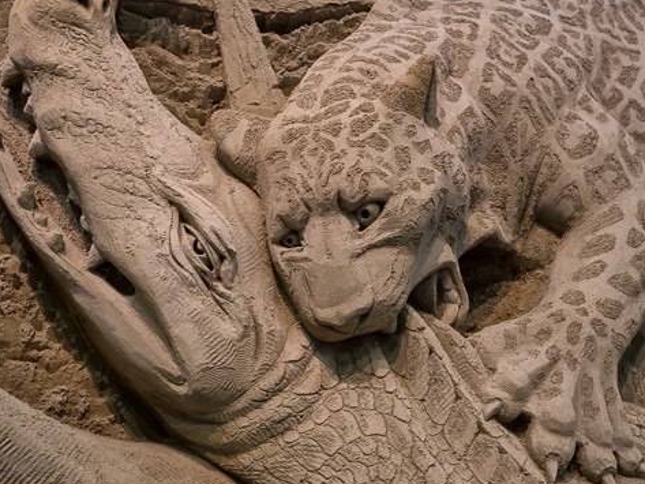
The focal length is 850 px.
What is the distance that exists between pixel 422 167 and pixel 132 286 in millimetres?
569

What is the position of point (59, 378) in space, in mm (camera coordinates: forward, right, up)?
(1574, -490, -254)

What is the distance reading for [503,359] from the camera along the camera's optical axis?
1.65 metres

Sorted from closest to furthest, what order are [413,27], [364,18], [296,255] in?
[296,255] → [413,27] → [364,18]

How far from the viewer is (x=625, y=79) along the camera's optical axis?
2.07 metres

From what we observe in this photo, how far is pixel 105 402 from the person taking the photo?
5.26ft

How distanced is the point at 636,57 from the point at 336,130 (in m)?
0.95

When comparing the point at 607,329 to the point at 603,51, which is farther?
the point at 603,51

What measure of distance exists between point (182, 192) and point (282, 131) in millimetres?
221

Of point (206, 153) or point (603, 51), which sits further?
point (603, 51)

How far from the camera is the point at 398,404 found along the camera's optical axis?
4.98 feet

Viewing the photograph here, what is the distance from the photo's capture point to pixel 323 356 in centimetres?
154

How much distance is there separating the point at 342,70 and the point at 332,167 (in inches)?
10.7

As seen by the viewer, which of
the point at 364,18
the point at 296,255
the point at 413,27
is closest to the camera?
the point at 296,255

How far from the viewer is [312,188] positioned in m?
1.51

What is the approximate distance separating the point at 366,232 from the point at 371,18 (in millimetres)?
747

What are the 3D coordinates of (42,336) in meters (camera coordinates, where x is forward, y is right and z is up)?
(1.59, -0.53, -0.18)

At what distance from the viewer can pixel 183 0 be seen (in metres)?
2.00

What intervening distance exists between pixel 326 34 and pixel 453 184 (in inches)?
30.4

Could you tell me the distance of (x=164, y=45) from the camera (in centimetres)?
196

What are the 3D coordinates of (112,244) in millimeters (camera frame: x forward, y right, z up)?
(1486, -369, -5)

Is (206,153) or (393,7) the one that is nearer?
(206,153)

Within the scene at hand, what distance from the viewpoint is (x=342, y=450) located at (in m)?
1.46
